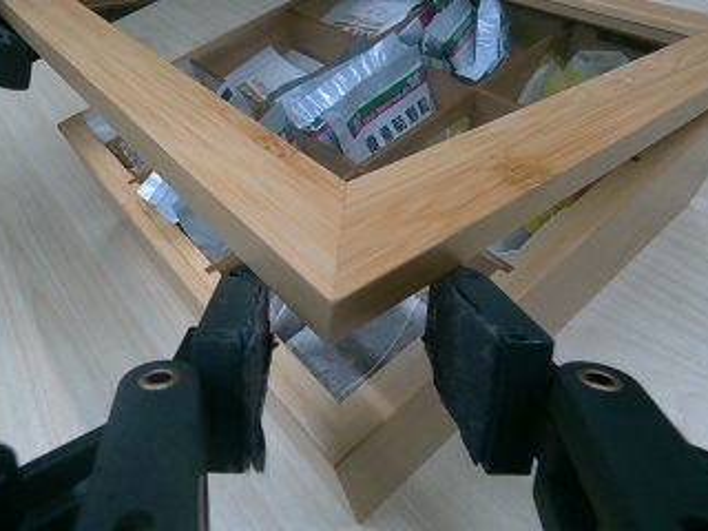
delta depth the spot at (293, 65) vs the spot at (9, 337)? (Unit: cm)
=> 4.2
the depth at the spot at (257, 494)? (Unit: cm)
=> 18.8
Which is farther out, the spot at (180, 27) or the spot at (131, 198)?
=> spot at (180, 27)
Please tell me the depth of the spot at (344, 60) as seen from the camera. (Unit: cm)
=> 23.1
